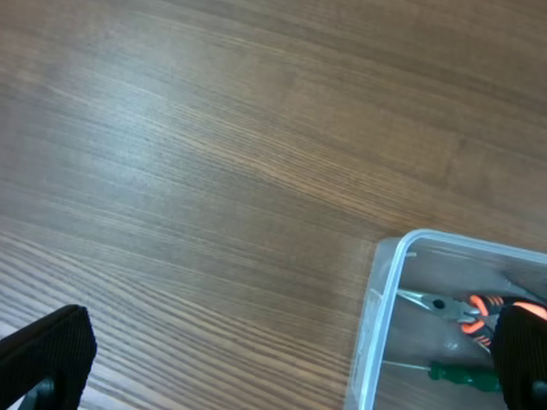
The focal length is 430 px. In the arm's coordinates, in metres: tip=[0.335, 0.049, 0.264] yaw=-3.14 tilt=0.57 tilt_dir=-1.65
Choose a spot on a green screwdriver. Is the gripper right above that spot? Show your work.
Green screwdriver: pixel (481, 378)
Spot straight below the gripper: (279, 250)
Offset right in the image ≈ 0.178 m
Offset up in the image ≈ -0.109 m
Image right, in the arm's axes = (cos(yaw), sin(yaw)) = (cos(-3.14), sin(-3.14)) = (-1.000, -0.002)
Image up, in the arm's axes = (-sin(yaw), cos(yaw)) = (0.002, -1.000)
Move = offset right × image right + offset up × image up = 0.178 × (-1.000, -0.002) + (-0.109) × (0.002, -1.000) = (-0.178, 0.109) m
New position = tip + move = (0.335, 0.049) + (-0.178, 0.109) = (0.157, 0.158) m
Length of the move = √((-0.178)² + 0.109²) = 0.209 m
Lined up (within 0.02 m)? 0.209 ≥ 0.02, so no
